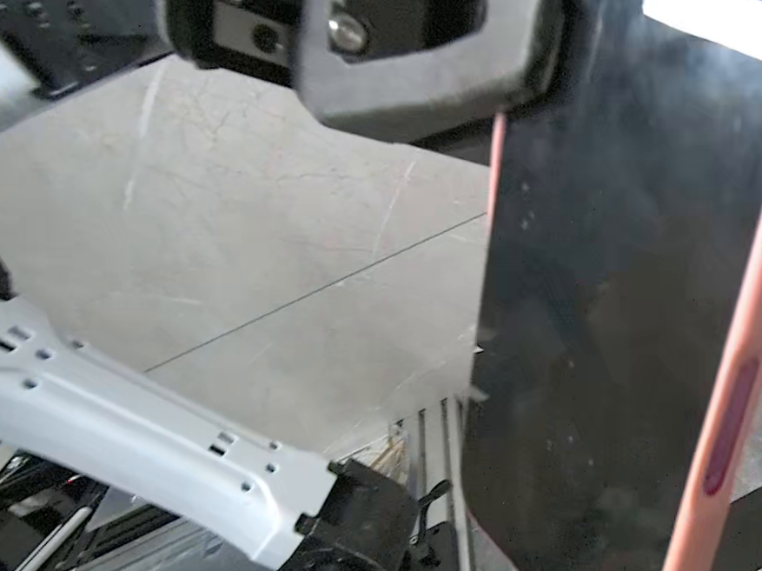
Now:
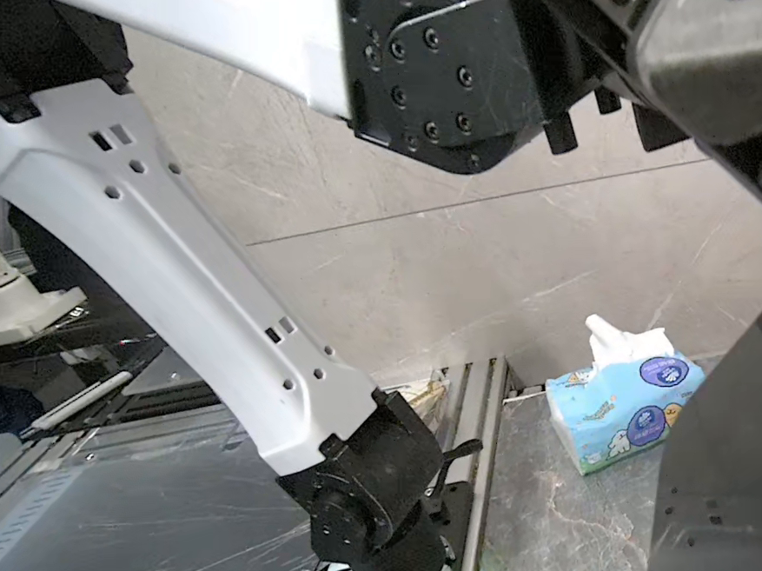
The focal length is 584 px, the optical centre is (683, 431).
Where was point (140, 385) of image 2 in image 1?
[101, 517]
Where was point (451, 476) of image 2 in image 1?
[431, 520]
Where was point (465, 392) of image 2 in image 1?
[425, 438]
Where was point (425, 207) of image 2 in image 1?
[342, 275]
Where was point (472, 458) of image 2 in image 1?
[446, 498]
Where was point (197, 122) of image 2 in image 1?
[97, 251]
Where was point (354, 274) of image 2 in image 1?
[289, 356]
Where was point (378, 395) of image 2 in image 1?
[334, 468]
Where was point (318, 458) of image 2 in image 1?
[297, 539]
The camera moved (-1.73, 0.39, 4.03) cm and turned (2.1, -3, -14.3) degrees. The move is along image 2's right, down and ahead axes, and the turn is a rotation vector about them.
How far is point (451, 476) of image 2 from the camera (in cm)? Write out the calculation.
Match in image 1: (431, 520)
Lens distortion: small
Without the rotation = (431, 520) rotated by (-2.1, 3, 14.3) degrees = (449, 479)
Parallax in y = 479 - 476 = 3 px, too small to triangulate
Depth by eye ≈ 56.2 cm
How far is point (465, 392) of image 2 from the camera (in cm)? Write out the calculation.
Match in image 1: (425, 438)
Lens distortion: small
Without the rotation = (425, 438) rotated by (-2.1, 3, 14.3) degrees = (464, 400)
Parallax in y = 400 - 392 = 8 px, too small to triangulate
Depth by eye ≈ 66.1 cm
